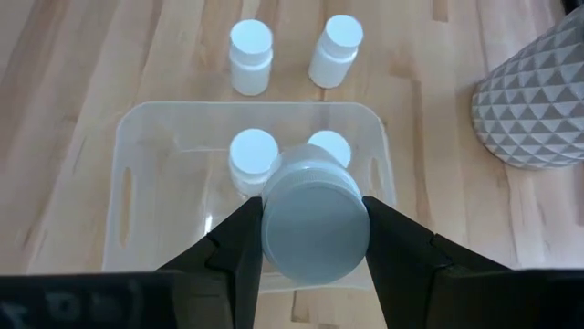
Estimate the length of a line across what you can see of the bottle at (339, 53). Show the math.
True size: about 3.8 cm
Endpoints: (318, 43), (353, 60)
Apparent size = sqrt((353 - 318)^2 + (60 - 43)^2) = 39 px
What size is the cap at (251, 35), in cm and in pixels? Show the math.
True size: about 3.9 cm
Endpoints: (251, 19), (251, 65)
Apparent size = 65 - 19 = 46 px
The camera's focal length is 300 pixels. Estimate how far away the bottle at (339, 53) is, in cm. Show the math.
Distance from the camera = focal length * true size / apparent size = 300 * 3.8 / 39 = 29.2 cm
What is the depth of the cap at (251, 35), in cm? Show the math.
Distance from the camera = focal length * true size / apparent size = 300 * 3.9 / 46 = 25.4 cm
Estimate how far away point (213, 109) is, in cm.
22.9
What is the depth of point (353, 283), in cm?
27.5
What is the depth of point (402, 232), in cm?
8.0
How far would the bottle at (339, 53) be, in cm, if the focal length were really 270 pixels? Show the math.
Distance from the camera = focal length * true size / apparent size = 270 * 3.8 / 39 = 26.3 cm
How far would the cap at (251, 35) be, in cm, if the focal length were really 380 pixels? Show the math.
Distance from the camera = focal length * true size / apparent size = 380 * 3.9 / 46 = 32.2 cm
